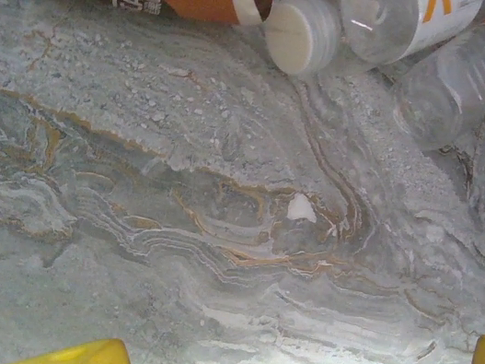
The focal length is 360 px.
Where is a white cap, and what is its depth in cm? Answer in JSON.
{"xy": [302, 28], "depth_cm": 18.9}
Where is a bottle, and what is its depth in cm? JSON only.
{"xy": [449, 91], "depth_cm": 25.3}
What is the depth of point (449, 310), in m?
0.29
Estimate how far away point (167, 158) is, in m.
0.18
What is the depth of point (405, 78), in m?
0.27
